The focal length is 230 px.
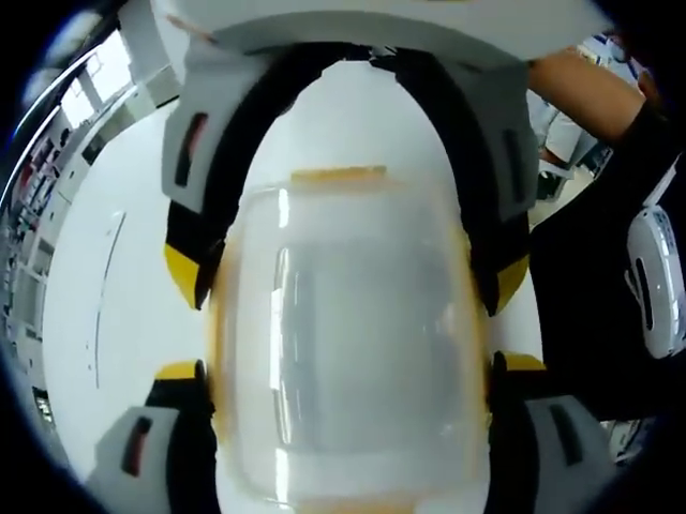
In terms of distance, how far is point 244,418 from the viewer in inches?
5.47

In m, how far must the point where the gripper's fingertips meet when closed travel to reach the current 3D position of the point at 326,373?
0.054

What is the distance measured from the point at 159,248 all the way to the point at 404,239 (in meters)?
0.283

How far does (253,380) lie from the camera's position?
6.05 inches

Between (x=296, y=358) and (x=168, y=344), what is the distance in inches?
5.54

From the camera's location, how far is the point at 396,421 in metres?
0.140

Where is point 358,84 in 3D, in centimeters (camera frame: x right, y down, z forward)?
(2.0, -32.9, 34.0)

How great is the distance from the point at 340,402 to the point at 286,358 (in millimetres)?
55

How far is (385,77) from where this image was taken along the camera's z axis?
0.359 m

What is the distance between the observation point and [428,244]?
201 mm

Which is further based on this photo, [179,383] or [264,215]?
[264,215]

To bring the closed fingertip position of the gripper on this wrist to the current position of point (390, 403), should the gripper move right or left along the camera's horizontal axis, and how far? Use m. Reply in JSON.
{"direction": "right", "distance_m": 0.036}

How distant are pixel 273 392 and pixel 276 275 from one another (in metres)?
0.101

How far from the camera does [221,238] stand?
8.6cm

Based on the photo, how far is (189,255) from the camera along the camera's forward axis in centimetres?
7.7

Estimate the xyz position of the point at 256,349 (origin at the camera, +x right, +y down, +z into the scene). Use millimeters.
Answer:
(-76, 77, 164)

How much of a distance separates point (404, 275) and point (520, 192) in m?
0.135

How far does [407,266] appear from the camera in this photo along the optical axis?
19.3cm

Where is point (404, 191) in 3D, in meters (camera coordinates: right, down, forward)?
(0.059, -0.068, 0.226)

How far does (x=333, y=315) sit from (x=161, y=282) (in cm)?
19.9

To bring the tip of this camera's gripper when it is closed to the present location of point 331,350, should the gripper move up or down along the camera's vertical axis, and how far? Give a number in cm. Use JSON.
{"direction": "down", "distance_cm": 2.3}

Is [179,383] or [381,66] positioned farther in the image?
[381,66]

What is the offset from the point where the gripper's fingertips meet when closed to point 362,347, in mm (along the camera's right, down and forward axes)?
(14, 21, 42)

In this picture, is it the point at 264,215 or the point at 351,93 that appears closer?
the point at 264,215

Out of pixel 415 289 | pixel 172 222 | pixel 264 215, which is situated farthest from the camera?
pixel 264 215

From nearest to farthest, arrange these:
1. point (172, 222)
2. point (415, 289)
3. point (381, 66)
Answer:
point (172, 222) < point (415, 289) < point (381, 66)

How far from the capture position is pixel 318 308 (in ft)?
0.587
